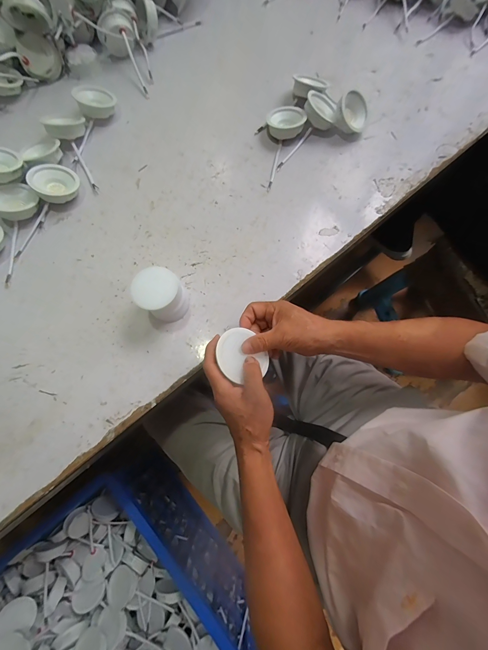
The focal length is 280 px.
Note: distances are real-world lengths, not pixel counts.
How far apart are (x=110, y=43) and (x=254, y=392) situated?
0.713m

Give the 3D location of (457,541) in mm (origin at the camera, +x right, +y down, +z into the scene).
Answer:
(150, 152, 195)

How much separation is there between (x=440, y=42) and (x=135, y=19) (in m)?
0.644

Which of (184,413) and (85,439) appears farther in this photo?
(184,413)

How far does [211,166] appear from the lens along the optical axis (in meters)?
0.500

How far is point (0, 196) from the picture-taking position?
1.457 feet

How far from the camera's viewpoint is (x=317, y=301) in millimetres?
1231

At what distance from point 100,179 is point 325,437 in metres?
0.565

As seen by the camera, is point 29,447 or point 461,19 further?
point 461,19

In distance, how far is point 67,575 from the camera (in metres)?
0.632

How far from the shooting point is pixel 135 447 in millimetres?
896

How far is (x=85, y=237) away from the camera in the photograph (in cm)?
45.7

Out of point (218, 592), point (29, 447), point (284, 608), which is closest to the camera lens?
point (284, 608)

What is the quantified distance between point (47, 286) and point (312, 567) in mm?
525

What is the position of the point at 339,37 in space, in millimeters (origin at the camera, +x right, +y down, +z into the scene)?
(210, -632, 611)

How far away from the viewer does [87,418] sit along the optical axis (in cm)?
38.1

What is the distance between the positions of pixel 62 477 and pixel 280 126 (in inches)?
25.30

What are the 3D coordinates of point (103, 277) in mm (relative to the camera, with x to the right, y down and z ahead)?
(-222, -75, 438)

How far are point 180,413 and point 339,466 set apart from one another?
330mm

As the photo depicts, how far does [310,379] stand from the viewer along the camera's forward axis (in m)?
0.509

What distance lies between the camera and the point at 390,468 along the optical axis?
281 millimetres

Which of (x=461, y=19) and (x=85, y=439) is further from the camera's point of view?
(x=461, y=19)

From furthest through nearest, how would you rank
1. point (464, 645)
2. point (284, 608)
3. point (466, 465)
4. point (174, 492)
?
point (174, 492) > point (284, 608) > point (466, 465) > point (464, 645)
